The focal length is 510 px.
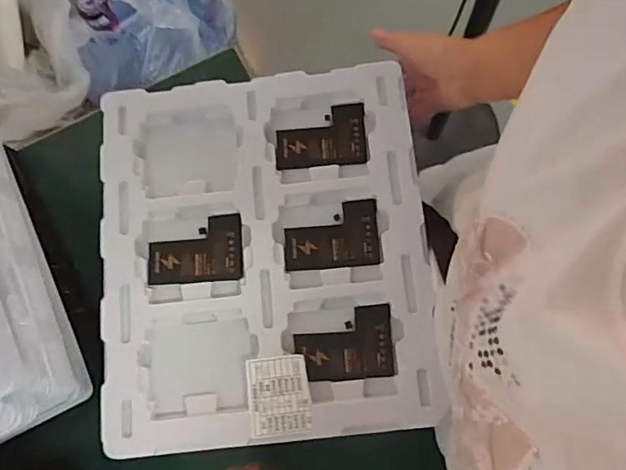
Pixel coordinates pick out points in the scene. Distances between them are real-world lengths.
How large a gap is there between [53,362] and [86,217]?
0.192 metres

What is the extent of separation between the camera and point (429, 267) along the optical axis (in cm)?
42.3

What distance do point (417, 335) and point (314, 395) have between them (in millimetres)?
97

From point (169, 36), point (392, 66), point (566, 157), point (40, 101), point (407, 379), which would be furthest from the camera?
point (169, 36)

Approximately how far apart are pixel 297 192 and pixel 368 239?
7.5 cm

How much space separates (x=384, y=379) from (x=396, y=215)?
5.43 inches

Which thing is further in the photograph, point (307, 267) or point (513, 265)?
point (307, 267)

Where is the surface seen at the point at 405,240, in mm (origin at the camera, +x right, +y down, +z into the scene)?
(79, 4, 430)

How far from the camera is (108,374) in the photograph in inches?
16.39

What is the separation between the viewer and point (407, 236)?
430 millimetres

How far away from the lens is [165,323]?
431mm

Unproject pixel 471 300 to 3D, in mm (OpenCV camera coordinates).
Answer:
(83, 34, 265)

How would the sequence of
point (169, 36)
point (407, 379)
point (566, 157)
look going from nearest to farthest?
1. point (566, 157)
2. point (407, 379)
3. point (169, 36)

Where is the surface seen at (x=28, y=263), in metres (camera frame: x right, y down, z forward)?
(-0.264, 0.026, 0.474)

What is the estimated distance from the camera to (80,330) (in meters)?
0.510

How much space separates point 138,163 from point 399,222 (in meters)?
0.240

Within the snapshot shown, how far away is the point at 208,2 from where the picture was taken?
1248mm

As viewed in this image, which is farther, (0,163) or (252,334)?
(0,163)

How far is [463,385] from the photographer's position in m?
0.248

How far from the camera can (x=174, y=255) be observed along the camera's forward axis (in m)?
0.443

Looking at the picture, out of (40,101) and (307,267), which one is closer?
(307,267)

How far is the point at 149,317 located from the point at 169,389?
6.2 centimetres

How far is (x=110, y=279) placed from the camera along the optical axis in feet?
1.413
